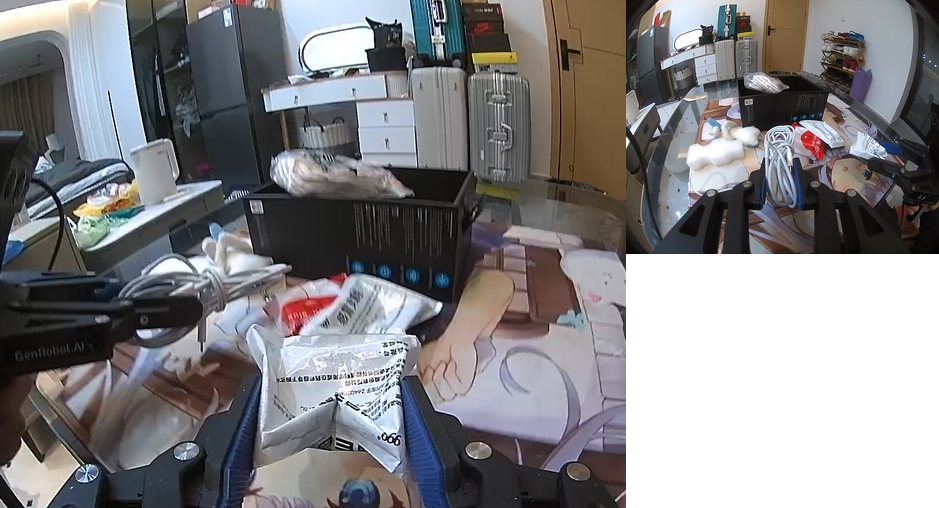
In this photo, of the spot at (614, 234) and the spot at (390, 359), the more distant one is the spot at (614, 234).
In this image, the depth of the white printed packet at (338, 394) is roughly 11 cm.
The camera's distance to the spot at (481, 102) comes out to 157 cm.
Comparing the spot at (542, 94) with the spot at (296, 501), the object at greater depth is the spot at (542, 94).
The camera depth at the spot at (367, 497) is 12 cm.
A straight line from the spot at (614, 234) to the white printed packet at (338, 394) would be 43 cm long.
